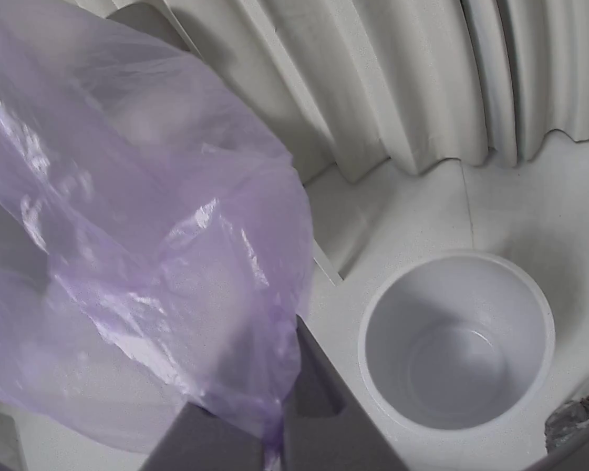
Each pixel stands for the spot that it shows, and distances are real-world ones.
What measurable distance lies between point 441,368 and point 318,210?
57.2 cm

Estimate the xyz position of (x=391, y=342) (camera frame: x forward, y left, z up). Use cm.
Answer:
(42.3, -15.4, -17.3)

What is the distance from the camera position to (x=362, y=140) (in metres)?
0.784

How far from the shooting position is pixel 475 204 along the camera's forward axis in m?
0.616

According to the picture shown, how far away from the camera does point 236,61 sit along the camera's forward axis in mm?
641

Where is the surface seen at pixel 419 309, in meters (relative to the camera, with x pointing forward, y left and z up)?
(0.435, -0.204, -0.127)

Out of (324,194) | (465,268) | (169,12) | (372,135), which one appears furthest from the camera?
(324,194)

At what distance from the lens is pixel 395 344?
43.9 centimetres

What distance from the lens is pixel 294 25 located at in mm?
515

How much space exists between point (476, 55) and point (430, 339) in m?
0.593

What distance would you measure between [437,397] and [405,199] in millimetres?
498

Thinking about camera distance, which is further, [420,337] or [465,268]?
[420,337]

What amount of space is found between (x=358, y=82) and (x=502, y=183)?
470 mm

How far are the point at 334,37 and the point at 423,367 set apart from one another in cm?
75.4

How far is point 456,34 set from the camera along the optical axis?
41.0 cm

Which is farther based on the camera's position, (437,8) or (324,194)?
(324,194)

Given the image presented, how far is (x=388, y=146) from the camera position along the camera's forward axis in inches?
31.10

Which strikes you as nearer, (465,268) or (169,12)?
(465,268)

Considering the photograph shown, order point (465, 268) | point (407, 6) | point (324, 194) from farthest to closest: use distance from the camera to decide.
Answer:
point (324, 194) > point (407, 6) > point (465, 268)

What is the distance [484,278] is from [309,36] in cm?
61.9

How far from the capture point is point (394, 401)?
11.89 inches

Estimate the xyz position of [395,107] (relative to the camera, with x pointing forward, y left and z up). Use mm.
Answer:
(591, -253, 298)

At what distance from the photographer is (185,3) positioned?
503 millimetres
